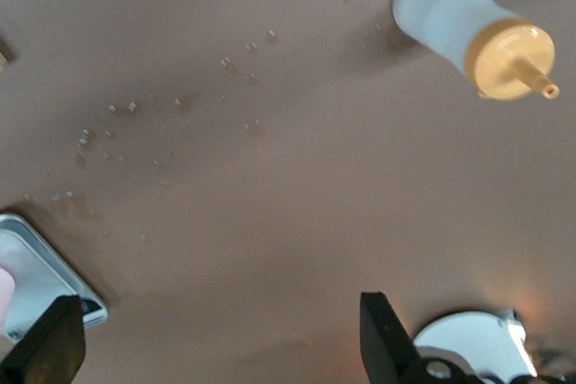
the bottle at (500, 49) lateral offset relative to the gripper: 17.5 centimeters to the right
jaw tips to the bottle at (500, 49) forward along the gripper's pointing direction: 15.5 centimeters
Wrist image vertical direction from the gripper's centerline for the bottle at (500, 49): up
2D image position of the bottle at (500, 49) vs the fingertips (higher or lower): higher
